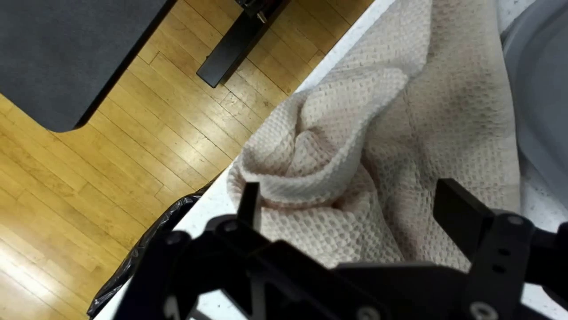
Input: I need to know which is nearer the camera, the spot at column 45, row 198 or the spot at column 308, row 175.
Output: spot at column 308, row 175
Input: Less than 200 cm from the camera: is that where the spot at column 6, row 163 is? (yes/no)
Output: yes
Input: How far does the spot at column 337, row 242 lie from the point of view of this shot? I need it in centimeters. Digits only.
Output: 17.4
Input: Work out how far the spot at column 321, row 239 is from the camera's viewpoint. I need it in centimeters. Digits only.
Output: 17.4
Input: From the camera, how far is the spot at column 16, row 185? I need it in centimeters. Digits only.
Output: 117.8
